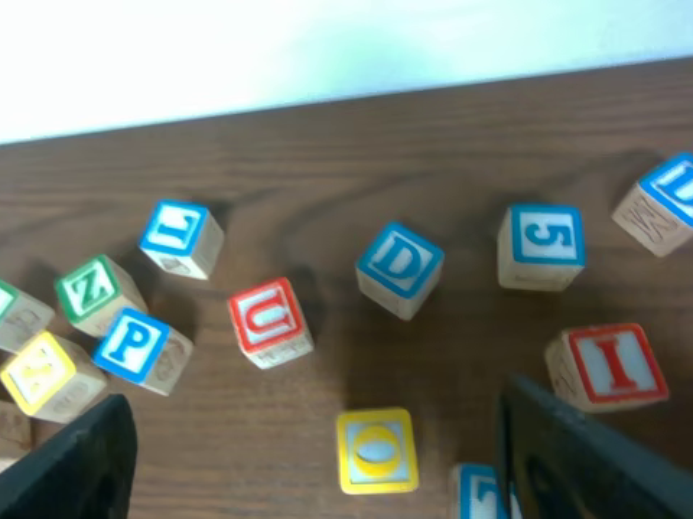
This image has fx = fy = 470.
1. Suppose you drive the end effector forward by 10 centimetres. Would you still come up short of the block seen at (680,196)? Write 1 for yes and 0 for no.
1
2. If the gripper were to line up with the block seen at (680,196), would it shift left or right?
Confirmed: right.
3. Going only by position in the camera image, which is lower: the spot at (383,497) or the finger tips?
The spot at (383,497) is lower in the camera image.
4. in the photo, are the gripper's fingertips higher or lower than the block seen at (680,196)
In the photo, the gripper's fingertips appear lower than the block seen at (680,196).
